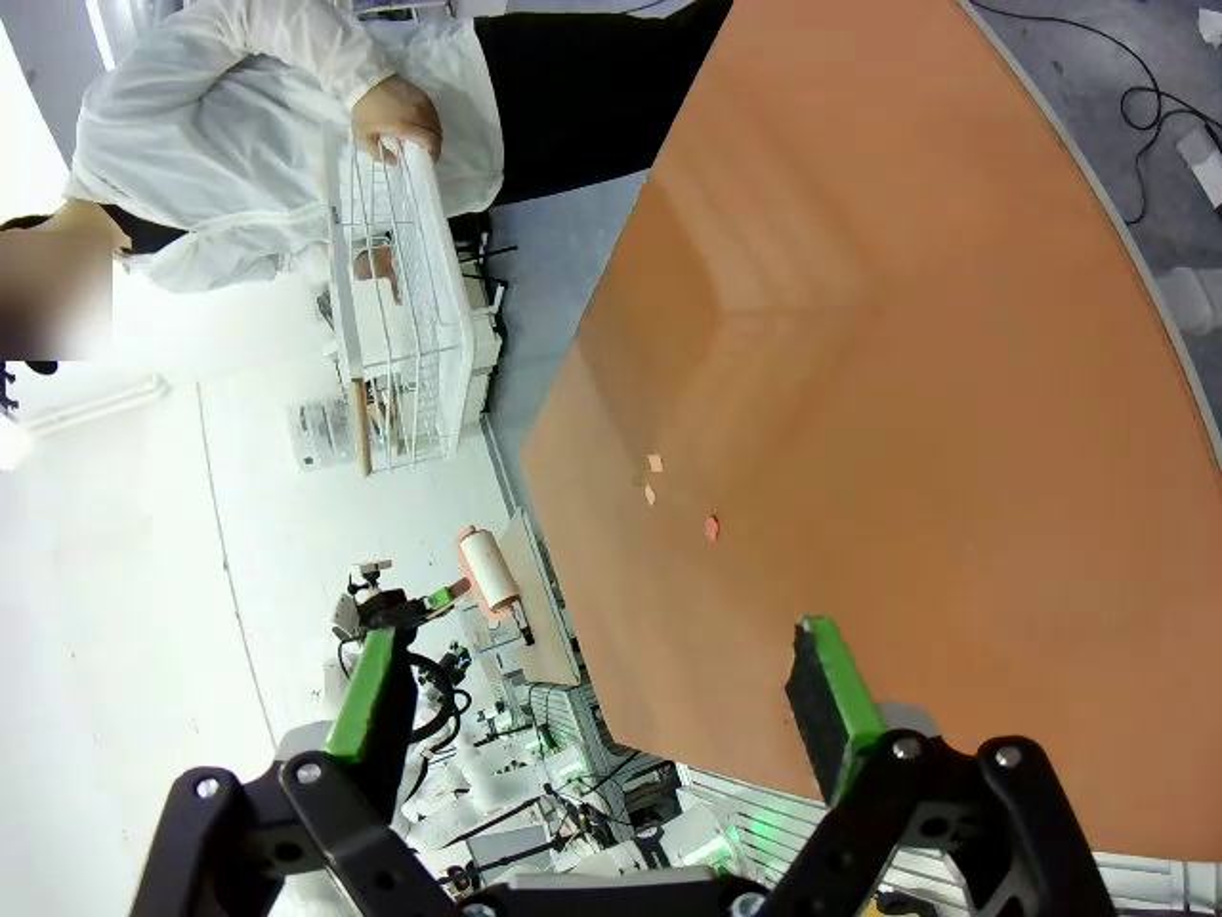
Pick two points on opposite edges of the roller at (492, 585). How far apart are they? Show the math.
Physical size ≈ 13.7 cm
Edge pixels: (466, 529), (507, 617)
Size in the image = sqrt((507 - 466)^2 + (617 - 529)^2) = 97 px
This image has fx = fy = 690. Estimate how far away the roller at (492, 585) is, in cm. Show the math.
Depth = focal length * physical size / size in the image = 690 * 13.7 / 97 = 97.5 cm
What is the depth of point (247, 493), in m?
4.590
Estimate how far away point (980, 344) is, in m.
0.329
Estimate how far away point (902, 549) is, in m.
0.429
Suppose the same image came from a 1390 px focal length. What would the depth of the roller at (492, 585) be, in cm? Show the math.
Depth = focal length * physical size / size in the image = 1390 * 13.7 / 97 = 196.3 cm
